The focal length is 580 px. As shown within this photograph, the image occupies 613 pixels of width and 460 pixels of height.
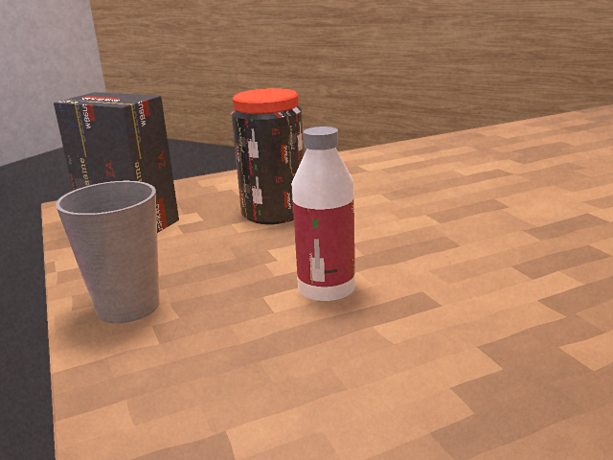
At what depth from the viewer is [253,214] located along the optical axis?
713 millimetres

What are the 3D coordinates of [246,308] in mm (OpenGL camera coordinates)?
(-55, -72, -540)

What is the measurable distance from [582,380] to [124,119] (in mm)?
506

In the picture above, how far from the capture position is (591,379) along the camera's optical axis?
0.425 meters

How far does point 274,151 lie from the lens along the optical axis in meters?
0.676

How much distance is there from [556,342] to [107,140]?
0.503 m

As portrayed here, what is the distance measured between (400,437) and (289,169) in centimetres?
38.2

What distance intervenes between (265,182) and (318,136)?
20.4 cm

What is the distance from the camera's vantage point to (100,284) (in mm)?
505

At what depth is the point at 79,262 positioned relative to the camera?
505mm

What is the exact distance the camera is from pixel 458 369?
0.443 metres

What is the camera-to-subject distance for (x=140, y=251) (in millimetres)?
504

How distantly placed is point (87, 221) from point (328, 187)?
20.1 centimetres

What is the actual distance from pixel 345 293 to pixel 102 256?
21.9 centimetres

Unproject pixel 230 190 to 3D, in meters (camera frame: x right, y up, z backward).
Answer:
(-0.110, 0.057, -0.841)

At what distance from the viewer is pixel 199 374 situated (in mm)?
453

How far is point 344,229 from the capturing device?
52.2 centimetres

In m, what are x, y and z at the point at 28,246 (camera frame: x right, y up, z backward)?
(-1.283, -0.077, -2.689)
